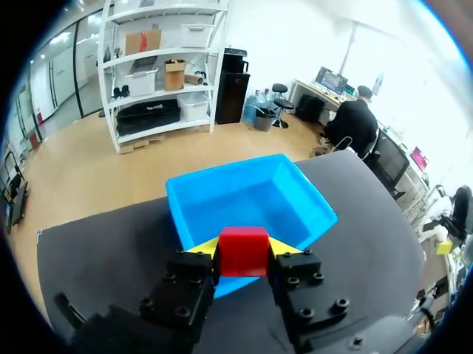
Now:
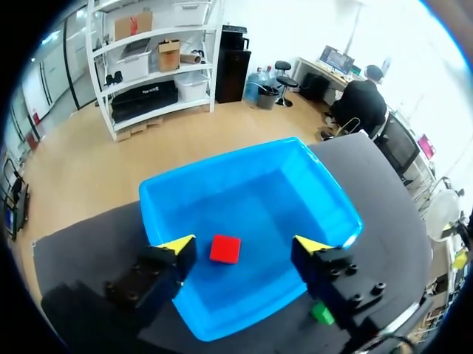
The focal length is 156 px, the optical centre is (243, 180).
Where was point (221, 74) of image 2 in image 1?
[221, 95]
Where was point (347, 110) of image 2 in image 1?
[340, 130]
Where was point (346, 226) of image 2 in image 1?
[324, 220]
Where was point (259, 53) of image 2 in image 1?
[258, 77]
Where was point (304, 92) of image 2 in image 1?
[300, 114]
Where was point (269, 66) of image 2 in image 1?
[267, 89]
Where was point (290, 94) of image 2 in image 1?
[286, 115]
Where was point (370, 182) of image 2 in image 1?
[353, 192]
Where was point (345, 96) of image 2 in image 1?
[338, 116]
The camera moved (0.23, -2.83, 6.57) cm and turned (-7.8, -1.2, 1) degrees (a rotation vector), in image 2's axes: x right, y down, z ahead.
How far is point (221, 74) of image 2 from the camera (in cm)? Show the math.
In image 1: (221, 95)
Lens distortion: too large to triangulate
Depth ≈ 135.5 cm
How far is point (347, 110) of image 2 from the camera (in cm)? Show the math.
In image 1: (340, 130)
Lens distortion: too large to triangulate
Depth ≈ 123.1 cm
